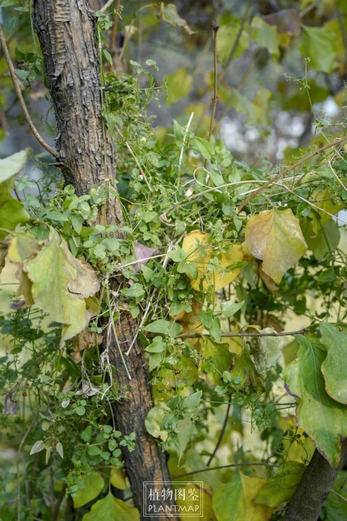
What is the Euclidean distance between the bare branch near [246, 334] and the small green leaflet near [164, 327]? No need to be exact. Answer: 8 centimeters.
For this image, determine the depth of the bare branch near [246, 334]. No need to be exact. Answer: 69 centimeters.
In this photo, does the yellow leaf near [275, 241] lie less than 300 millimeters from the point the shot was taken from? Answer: No.
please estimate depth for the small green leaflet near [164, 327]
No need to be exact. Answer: 67 centimeters.
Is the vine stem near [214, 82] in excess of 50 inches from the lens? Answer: No.
